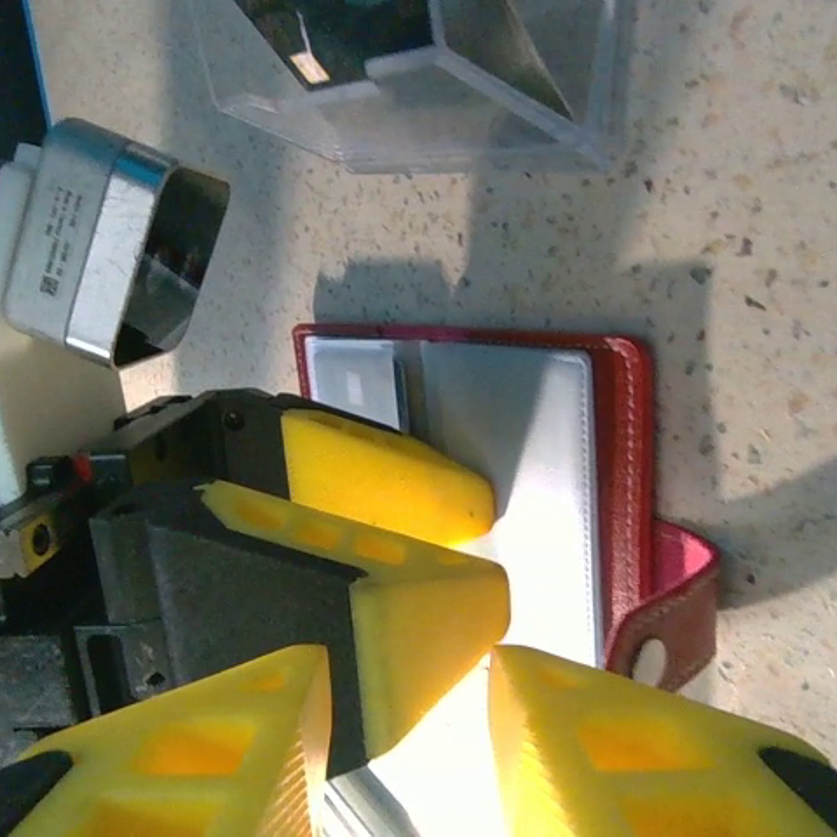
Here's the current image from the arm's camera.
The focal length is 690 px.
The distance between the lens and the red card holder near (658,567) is 15 cm.
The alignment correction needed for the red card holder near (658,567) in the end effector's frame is 6 cm to the right and 2 cm down.
